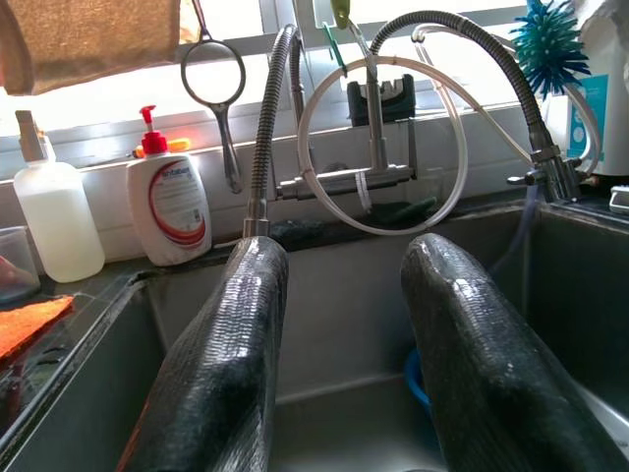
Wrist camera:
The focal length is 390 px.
Can you estimate how long the bottle at pixel (49, 187) is (centimetres)? Tell me briefly. -> That's around 20.5 centimeters.
Distance of the bottle at pixel (49, 187) from the lens (centimetres)? Tell me briefly. -> 45.5 centimeters or so.
